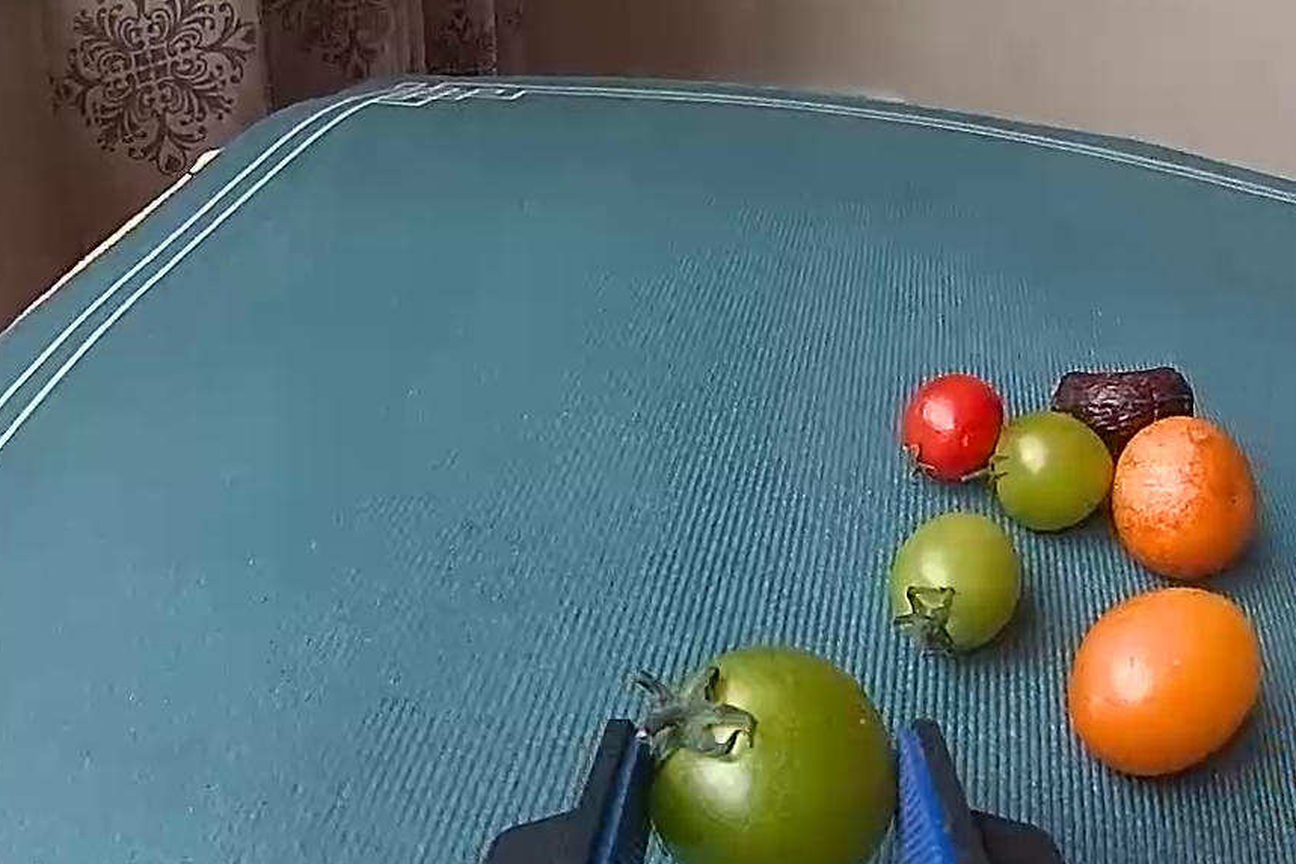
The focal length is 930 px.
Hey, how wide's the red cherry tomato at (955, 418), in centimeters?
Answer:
2.5
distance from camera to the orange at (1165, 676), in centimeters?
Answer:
16.6
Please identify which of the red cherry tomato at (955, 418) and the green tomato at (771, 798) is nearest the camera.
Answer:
green tomato
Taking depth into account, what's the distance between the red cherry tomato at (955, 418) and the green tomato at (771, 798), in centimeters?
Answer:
14.0
